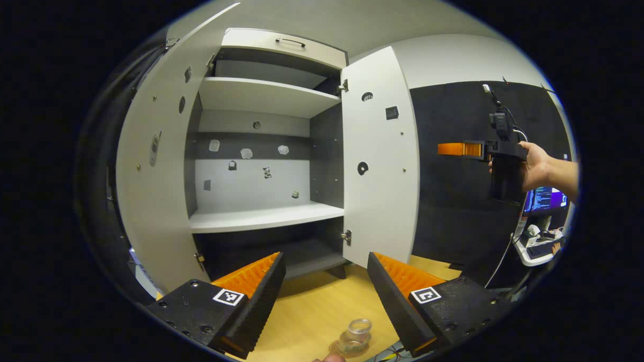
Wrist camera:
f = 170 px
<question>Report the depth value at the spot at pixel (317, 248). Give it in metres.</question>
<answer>0.614</answer>
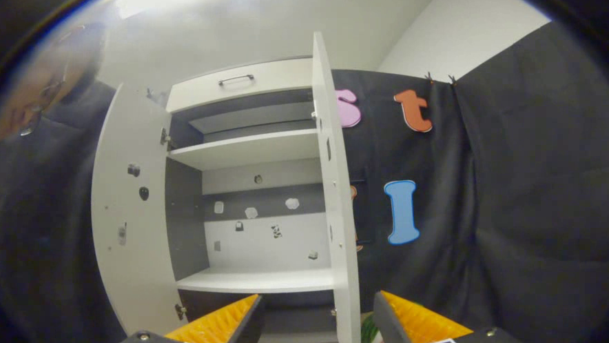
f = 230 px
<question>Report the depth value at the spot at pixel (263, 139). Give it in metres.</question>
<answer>0.603</answer>
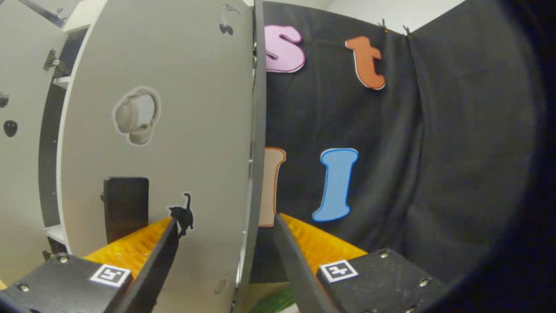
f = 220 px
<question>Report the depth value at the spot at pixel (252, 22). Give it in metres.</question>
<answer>0.316</answer>
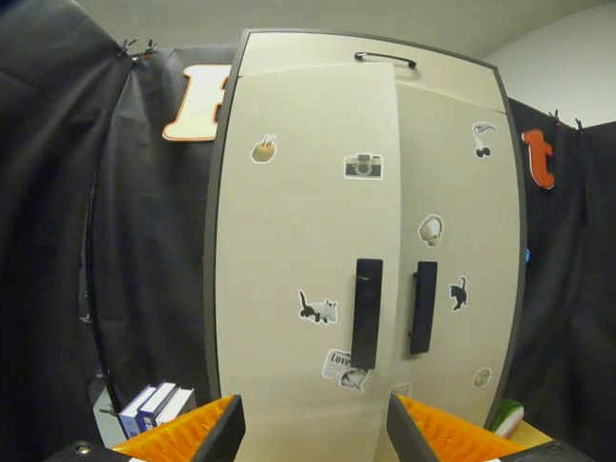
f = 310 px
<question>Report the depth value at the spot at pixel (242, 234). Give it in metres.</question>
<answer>0.391</answer>
